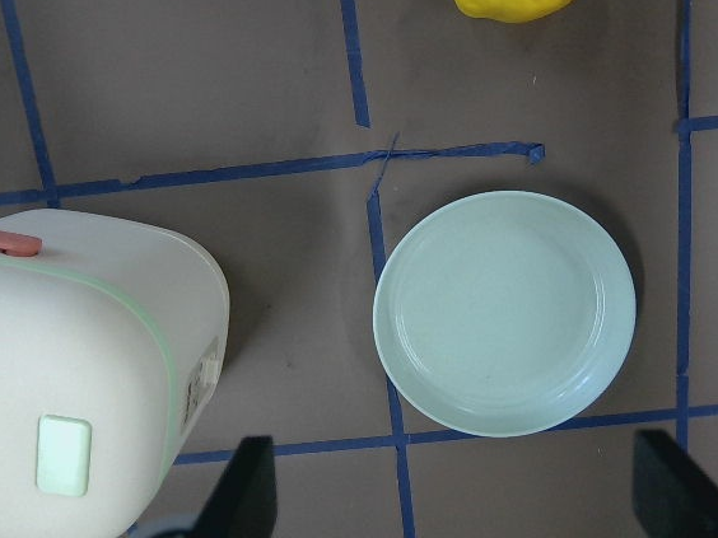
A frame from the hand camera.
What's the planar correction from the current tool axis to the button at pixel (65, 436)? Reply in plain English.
The in-plane displacement from the gripper axis to the button at pixel (65, 436) amounts to 7.2 inches to the left and 2.2 inches down.
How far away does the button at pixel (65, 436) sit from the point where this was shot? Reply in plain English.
The estimated depth of the button at pixel (65, 436) from the camera is 11.5 inches.
